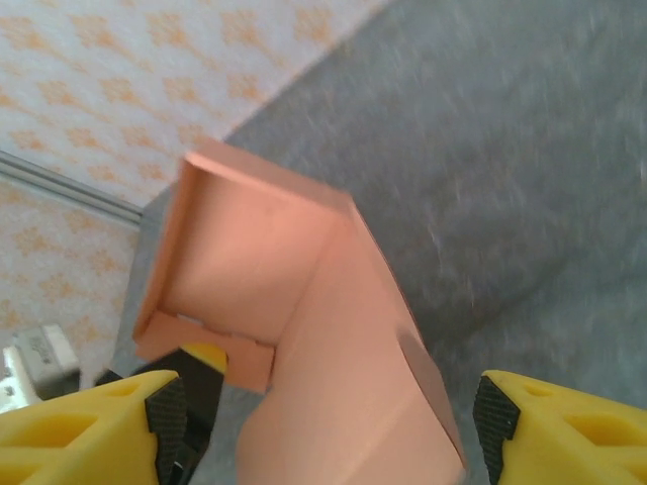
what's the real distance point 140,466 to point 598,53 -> Approximately 34.9 cm.
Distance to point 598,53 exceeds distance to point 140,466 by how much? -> Approximately 20.2 cm.
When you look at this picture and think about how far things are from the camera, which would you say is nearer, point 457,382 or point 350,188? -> Point 457,382.
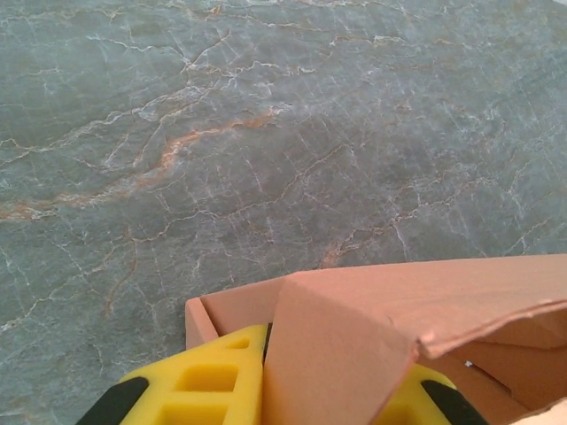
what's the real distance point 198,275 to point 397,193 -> Approximately 15.7 cm.
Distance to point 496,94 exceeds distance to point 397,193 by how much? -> Approximately 9.8 cm.
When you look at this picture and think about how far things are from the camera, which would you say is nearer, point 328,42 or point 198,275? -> Point 198,275.
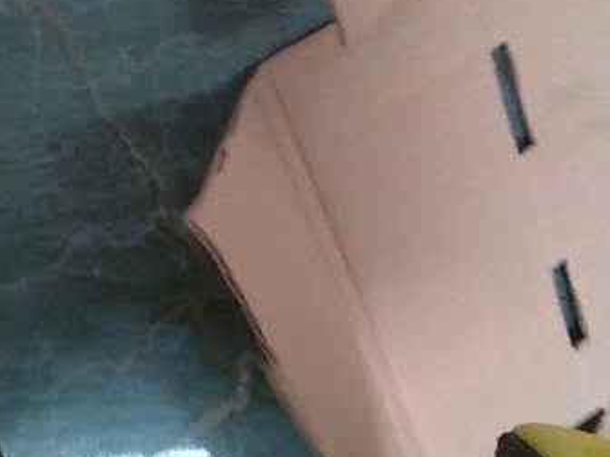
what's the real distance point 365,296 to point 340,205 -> Approximately 1.7 cm.
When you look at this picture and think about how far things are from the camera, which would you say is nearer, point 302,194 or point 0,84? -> Point 0,84.
